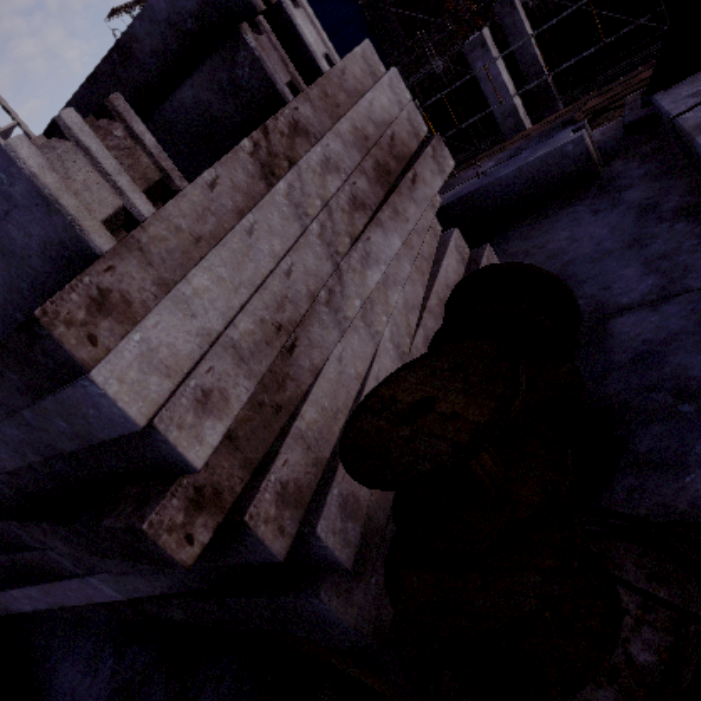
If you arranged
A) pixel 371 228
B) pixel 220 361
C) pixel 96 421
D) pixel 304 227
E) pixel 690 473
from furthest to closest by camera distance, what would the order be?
pixel 371 228
pixel 304 227
pixel 690 473
pixel 220 361
pixel 96 421

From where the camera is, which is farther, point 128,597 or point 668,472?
point 128,597

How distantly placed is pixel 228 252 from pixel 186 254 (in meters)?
0.24

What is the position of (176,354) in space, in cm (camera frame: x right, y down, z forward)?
(-78, 2, 231)

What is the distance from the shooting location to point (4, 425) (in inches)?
101

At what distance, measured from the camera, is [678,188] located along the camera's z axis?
4.93 meters

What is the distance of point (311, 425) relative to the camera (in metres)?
2.85

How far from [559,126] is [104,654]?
6931mm

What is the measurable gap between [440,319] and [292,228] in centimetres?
182

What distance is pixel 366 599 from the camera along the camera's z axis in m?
2.80

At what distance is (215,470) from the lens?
7.93 ft

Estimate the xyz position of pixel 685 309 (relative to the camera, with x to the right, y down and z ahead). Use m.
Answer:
(2.08, -0.23, 3.68)

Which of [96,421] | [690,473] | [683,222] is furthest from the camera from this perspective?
[683,222]

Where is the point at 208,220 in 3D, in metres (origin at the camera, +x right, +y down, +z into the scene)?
(-0.73, -0.65, 2.73)

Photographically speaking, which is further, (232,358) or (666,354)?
(666,354)

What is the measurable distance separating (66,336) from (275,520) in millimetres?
1226

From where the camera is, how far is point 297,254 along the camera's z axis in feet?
10.3

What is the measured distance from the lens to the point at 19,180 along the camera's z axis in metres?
2.02

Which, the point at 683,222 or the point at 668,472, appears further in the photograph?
the point at 683,222

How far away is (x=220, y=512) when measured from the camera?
2.39 m

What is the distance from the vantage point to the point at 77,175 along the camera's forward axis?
215 centimetres

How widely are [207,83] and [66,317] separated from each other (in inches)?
90.5

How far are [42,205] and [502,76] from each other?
1619 cm
